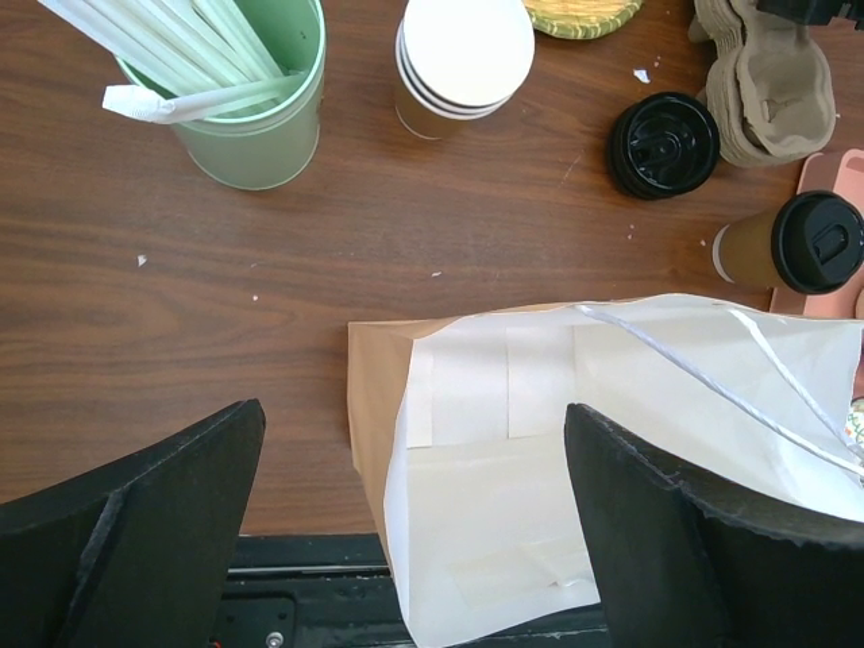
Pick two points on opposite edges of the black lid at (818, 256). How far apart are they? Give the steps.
Real size ≈ 8.6 cm
Edge pixels: (818, 192), (818, 293)
Size in the image = 293 - 192 = 101 px
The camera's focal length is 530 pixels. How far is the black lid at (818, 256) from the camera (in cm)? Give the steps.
Depth = focal length * real size / size in the image = 530 * 8.6 / 101 = 45.1 cm
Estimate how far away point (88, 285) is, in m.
0.393
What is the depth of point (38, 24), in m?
0.379
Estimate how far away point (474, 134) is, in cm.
46.2
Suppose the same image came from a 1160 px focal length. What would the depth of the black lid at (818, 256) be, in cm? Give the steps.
Depth = focal length * real size / size in the image = 1160 * 8.6 / 101 = 98.8 cm
